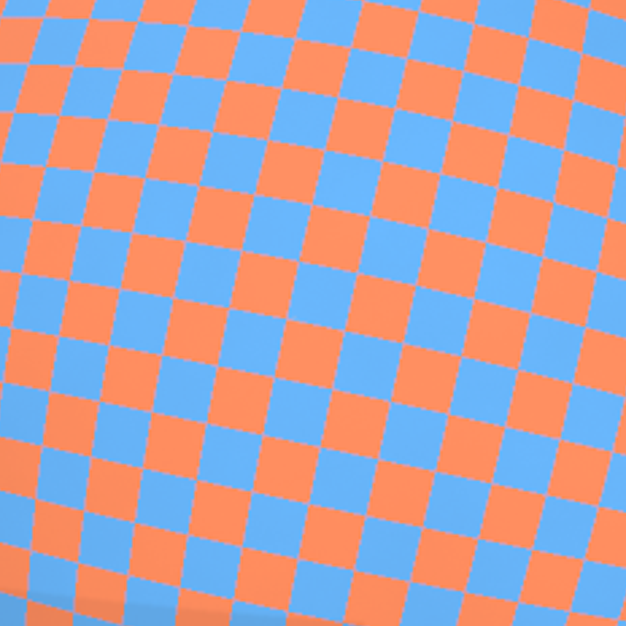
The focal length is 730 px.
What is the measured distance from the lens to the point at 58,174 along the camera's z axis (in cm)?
17.2

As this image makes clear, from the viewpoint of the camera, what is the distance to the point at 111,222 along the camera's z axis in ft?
0.558

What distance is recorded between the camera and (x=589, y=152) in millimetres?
163

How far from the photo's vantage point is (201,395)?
0.544ft
